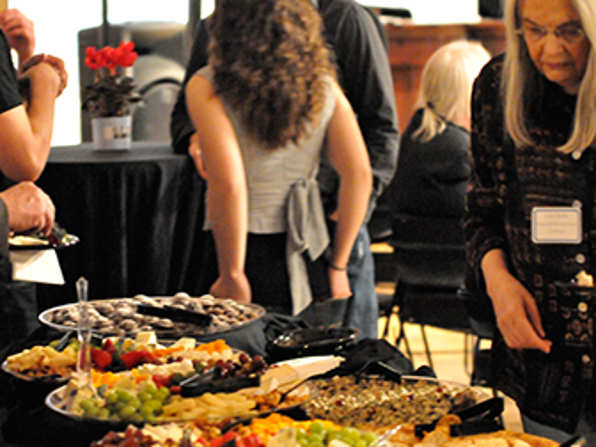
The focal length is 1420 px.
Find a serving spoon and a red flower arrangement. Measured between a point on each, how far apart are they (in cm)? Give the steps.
Serving spoon: at (84, 336), depth ≈ 241.8 cm
Red flower arrangement: at (110, 80), depth ≈ 472.1 cm
Gap in the image plane ≈ 74.3 cm
Depth gap = 472.1 - 241.8 = 230.3 cm
Total distance = √(gap in the image plane² + depth gap²) = √(74.3² + 230.3²) = 242.0 cm
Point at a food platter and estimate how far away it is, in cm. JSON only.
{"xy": [70, 412], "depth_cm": 236.0}
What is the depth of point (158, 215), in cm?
444.9
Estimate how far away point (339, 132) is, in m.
3.611
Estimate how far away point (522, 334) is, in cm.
266.1
